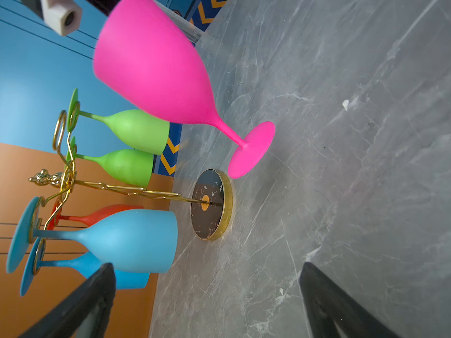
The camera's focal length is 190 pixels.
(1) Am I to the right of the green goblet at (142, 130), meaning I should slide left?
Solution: yes
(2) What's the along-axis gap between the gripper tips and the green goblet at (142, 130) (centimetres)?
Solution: 29.4 cm
